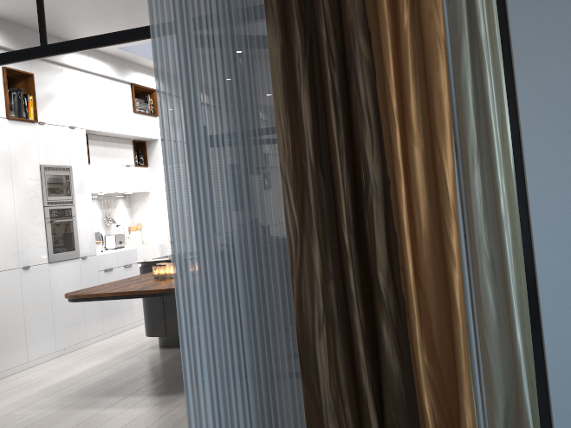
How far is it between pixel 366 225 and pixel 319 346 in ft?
1.53

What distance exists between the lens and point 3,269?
6.96 meters

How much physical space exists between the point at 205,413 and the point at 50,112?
18.5 ft

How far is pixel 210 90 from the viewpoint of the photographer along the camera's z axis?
3026 mm

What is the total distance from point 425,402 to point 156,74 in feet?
5.36

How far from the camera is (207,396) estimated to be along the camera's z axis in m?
3.07

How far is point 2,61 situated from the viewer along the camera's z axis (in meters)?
3.58

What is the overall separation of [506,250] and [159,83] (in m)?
1.48

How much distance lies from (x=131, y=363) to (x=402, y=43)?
5013 mm

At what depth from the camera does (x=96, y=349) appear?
795cm

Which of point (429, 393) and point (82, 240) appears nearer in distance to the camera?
point (429, 393)

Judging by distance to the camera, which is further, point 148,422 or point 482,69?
point 148,422

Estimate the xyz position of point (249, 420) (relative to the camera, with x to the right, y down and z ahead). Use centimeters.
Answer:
(-14, 81, 304)

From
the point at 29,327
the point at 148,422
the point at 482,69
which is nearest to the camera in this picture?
the point at 482,69

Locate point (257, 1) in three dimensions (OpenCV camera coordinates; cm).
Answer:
(-11, -83, 297)

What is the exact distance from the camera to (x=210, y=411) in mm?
3075

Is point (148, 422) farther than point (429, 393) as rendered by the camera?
Yes

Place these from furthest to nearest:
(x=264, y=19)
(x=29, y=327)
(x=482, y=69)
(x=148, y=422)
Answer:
(x=29, y=327)
(x=148, y=422)
(x=264, y=19)
(x=482, y=69)

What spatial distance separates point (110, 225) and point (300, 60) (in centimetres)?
766

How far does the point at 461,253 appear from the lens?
9.16 ft

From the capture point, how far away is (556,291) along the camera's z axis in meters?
2.77

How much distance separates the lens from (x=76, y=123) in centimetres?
844

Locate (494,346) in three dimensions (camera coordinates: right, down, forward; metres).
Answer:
(0.73, 0.46, 2.74)
